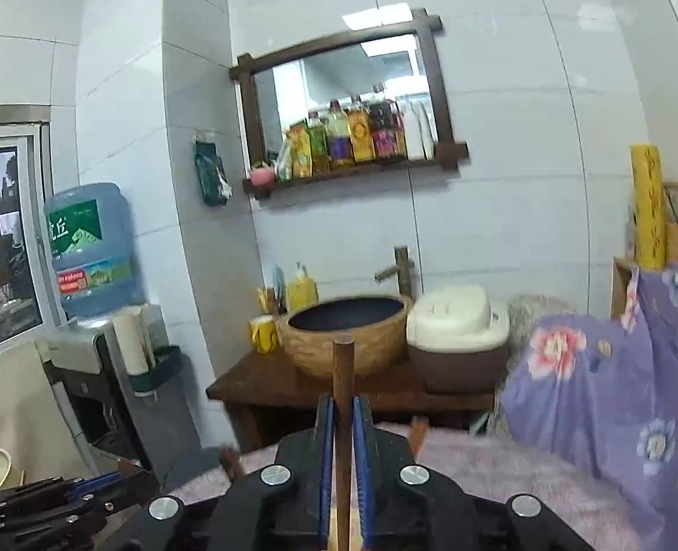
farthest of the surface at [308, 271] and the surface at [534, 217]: the surface at [308, 271]
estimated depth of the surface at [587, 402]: 61.2 centimetres
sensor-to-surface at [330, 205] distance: 125.5 centimetres
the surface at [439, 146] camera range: 105.9 centimetres
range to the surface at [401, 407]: 79.2 centimetres
